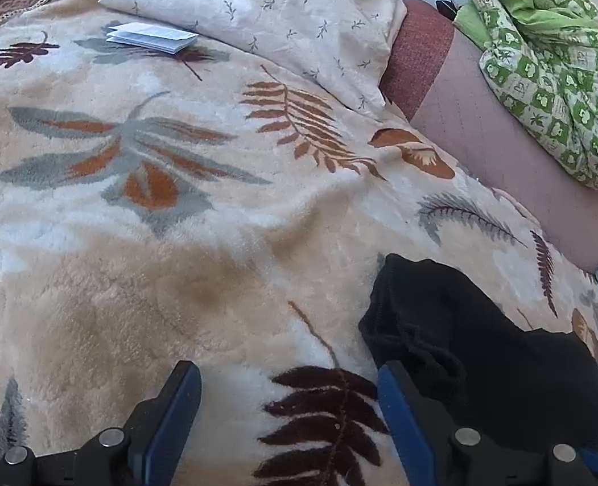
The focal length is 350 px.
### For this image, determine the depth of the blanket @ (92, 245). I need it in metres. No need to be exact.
Depth: 0.11 metres.

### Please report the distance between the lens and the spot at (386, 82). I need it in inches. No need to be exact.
Maybe 20 inches.

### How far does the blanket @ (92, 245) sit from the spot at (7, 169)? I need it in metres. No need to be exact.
Approximately 0.09 metres.

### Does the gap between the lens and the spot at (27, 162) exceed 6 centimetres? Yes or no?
yes

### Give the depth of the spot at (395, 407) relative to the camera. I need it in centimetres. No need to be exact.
Approximately 10 centimetres.

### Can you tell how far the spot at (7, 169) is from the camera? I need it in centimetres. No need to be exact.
Roughly 13 centimetres.

